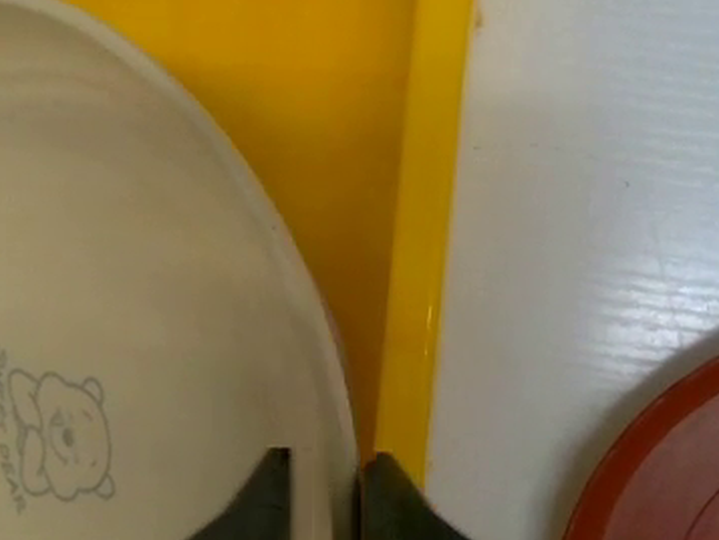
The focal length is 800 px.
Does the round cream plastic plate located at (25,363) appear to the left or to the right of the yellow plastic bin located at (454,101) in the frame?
Left.
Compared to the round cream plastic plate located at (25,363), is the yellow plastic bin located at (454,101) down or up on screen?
Up.
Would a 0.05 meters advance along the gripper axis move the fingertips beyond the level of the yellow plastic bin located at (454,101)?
No.
